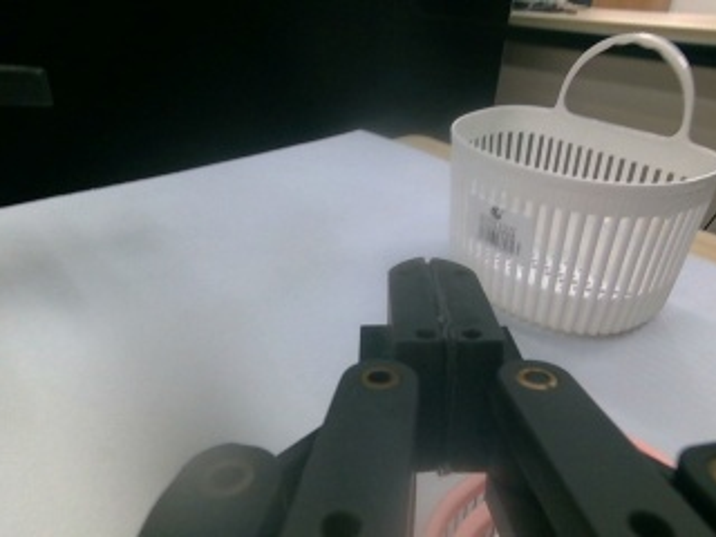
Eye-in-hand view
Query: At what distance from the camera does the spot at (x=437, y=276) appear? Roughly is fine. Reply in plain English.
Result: That's 10 centimetres.
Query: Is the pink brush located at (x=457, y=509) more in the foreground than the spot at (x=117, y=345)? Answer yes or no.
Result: yes
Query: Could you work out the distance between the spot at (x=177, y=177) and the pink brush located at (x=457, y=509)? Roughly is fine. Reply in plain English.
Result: About 47 centimetres.
